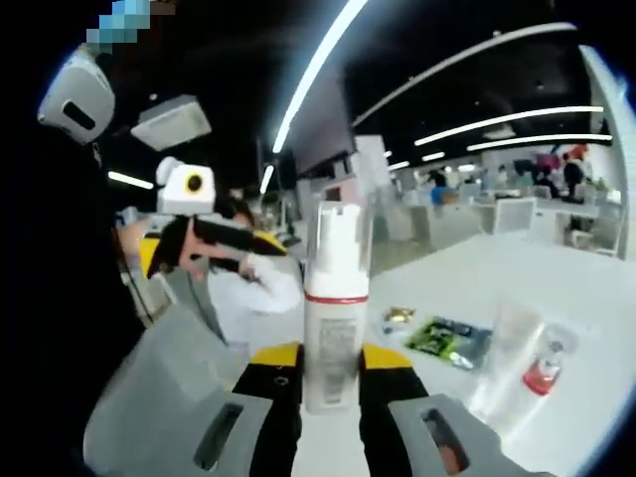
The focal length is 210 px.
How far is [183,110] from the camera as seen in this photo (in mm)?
1563

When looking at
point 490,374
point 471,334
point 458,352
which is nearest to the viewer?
point 490,374

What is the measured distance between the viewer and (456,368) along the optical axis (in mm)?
262

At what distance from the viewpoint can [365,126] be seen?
4127 mm

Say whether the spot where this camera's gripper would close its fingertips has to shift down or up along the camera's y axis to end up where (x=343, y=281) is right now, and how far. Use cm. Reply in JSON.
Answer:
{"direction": "up", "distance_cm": 4.2}

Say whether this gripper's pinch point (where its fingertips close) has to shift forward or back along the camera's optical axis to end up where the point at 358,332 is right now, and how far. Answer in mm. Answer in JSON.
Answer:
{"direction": "back", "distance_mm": 37}

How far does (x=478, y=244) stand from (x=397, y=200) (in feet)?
10.17

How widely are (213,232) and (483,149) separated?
17.409ft

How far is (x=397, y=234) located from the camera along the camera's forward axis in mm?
3730

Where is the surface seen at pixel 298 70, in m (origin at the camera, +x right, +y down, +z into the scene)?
(-0.401, -2.218, 1.897)

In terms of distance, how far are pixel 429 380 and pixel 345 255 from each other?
1.013ft

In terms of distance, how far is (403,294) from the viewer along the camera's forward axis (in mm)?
566

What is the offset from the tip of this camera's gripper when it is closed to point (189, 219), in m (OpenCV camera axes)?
(-0.197, -0.094, 0.103)

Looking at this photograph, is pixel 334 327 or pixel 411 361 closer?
pixel 334 327

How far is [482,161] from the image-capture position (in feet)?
11.72

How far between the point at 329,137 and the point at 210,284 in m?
0.66

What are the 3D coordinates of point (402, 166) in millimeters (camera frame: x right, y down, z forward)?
(1848, -2109, 4908)

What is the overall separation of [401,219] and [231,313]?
3.43m

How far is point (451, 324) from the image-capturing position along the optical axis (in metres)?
0.38

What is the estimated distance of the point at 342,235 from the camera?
0.08 metres

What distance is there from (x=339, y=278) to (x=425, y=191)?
333.8cm

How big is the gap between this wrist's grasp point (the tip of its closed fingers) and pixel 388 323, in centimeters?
36.1

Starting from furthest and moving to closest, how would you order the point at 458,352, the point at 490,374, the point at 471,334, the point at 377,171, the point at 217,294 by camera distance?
the point at 377,171 → the point at 217,294 → the point at 471,334 → the point at 458,352 → the point at 490,374

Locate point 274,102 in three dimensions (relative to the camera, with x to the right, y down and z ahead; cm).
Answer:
(-84.0, -218.3, 252.8)

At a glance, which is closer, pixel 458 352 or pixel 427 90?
pixel 458 352

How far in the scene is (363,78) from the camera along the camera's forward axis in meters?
2.30

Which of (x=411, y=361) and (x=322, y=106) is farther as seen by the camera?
(x=322, y=106)
